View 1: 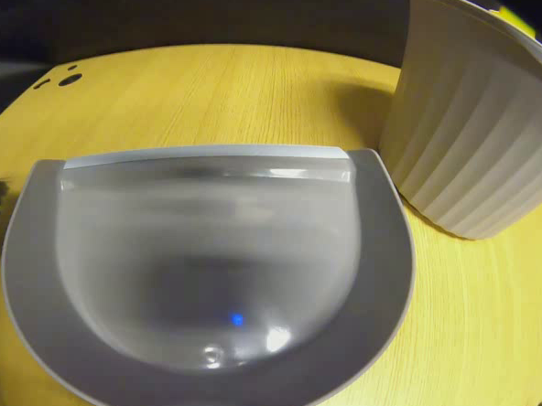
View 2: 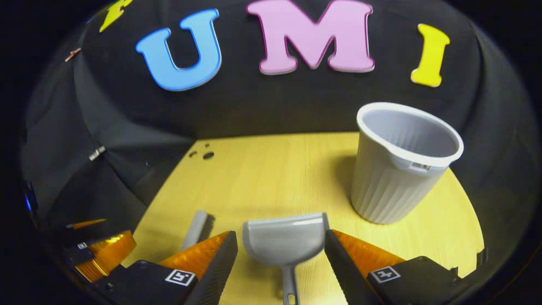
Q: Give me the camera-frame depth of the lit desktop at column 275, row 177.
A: ~50.2cm
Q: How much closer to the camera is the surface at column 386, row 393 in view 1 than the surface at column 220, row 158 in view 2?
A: 47.0cm
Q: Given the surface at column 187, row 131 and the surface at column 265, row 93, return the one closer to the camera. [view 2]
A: the surface at column 265, row 93
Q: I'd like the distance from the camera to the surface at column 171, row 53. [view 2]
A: ~40.7cm
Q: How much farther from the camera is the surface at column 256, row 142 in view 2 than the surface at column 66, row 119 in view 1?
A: 36.1cm
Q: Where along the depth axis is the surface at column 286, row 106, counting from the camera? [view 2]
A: ~56.0cm
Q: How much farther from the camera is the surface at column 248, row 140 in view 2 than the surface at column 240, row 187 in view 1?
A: 51.6cm
